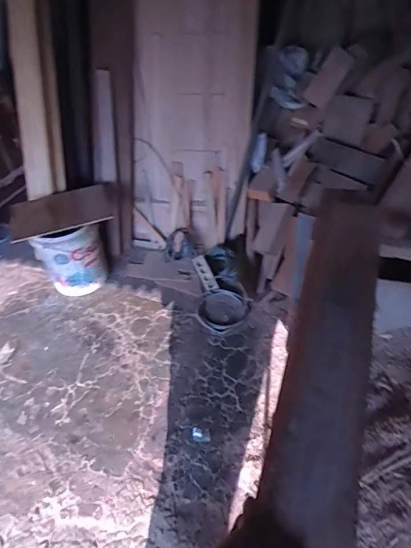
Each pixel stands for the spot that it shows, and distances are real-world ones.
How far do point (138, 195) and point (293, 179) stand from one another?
2.666 ft

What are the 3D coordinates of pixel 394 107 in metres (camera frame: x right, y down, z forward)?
(0.899, -0.793, 1.925)

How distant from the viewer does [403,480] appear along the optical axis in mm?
1085

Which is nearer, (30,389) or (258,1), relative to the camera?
(30,389)

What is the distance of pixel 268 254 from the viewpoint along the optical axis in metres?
1.889

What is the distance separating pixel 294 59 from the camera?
200.7 cm

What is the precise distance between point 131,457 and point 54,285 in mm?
910

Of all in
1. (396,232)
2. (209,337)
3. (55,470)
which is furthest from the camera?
(209,337)

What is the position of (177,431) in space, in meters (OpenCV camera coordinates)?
(-0.100, 0.557, 1.426)

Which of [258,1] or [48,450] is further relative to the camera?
[258,1]

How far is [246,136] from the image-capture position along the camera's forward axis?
1948 mm

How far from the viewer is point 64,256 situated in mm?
1751

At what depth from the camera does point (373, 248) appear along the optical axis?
0.839 m

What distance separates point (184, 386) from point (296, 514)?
41.65 inches

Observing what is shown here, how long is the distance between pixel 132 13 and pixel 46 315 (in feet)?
5.044

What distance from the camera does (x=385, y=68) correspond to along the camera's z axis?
72.91 inches

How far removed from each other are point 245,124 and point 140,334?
3.639 ft

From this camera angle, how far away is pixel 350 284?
786mm

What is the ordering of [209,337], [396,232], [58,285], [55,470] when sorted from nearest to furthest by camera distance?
[55,470] < [396,232] < [209,337] < [58,285]

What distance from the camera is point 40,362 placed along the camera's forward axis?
1.653 m

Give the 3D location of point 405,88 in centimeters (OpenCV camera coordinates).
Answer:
(91.6, -85.0, 184.8)

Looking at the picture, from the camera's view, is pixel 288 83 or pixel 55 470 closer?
pixel 55 470

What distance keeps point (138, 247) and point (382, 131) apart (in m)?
1.297
